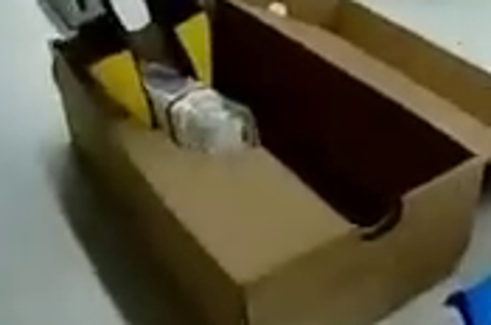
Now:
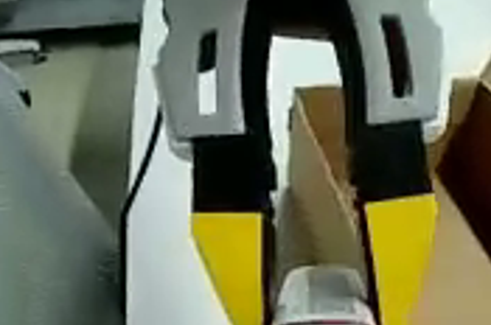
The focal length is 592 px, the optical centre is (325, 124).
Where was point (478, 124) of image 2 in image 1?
[226, 36]
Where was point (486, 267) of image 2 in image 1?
[264, 156]
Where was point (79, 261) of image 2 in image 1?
out of view
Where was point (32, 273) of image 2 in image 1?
out of view
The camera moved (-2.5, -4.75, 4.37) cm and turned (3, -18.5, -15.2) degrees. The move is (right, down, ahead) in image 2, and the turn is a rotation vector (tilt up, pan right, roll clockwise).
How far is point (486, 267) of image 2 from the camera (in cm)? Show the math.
Match in image 1: (264, 156)
Lens distortion: too large to triangulate
Depth ≈ 40.3 cm
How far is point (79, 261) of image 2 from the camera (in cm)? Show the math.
Match in image 1: out of view, so can't triangulate
Depth ≈ 35.9 cm
